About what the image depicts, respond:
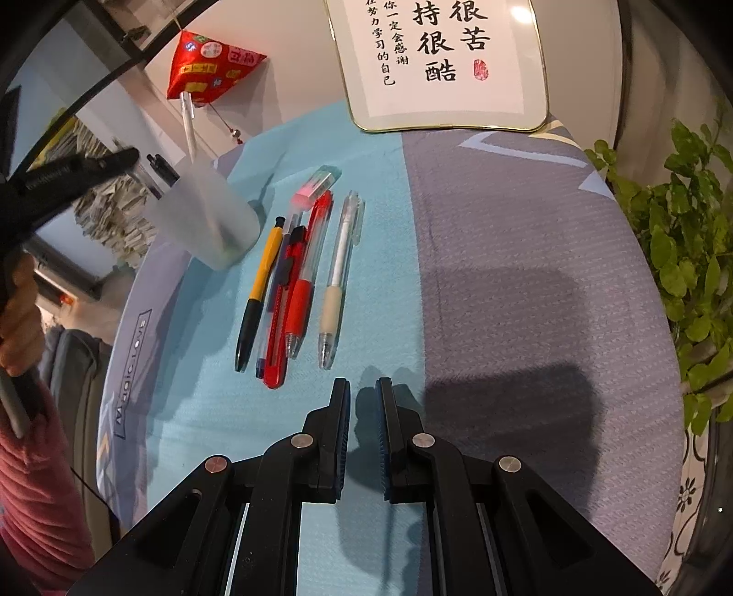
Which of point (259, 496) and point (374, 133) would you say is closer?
point (259, 496)

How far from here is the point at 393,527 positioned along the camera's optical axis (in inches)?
4.16

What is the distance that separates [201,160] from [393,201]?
0.504ft

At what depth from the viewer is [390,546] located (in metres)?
0.101

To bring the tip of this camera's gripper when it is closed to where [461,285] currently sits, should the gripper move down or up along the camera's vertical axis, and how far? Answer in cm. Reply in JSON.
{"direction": "up", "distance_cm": 5.2}

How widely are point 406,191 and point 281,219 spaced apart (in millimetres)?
107

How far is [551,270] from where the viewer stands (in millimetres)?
131

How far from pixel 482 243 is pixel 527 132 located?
135 mm

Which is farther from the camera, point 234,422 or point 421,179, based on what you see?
point 421,179

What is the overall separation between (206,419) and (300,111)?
0.634m

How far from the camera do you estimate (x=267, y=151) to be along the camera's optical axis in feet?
1.066

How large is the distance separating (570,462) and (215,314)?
262mm

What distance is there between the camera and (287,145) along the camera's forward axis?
308mm

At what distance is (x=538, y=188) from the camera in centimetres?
15.3

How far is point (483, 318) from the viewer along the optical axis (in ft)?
0.446

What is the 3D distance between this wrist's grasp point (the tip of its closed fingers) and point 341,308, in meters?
0.058

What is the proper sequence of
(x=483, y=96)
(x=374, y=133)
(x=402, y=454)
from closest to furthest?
(x=402, y=454) → (x=483, y=96) → (x=374, y=133)

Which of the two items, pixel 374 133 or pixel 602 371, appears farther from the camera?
pixel 374 133

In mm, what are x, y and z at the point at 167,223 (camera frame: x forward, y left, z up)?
(175, 155, 70)

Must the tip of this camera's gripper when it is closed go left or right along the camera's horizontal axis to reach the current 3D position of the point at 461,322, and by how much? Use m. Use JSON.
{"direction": "right", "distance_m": 0.049}

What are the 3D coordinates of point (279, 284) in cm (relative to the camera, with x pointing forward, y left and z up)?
(19.2, 6.0, 2.1)

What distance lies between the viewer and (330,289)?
0.171m

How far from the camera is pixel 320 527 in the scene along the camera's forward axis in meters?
0.116

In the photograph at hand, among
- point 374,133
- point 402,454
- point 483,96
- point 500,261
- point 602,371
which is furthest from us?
point 374,133

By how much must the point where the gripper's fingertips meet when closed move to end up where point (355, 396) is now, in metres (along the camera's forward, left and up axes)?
(0.014, 0.006, -0.007)

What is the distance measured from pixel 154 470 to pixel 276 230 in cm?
24.3

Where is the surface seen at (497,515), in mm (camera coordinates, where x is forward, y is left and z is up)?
(53, -34, -52)
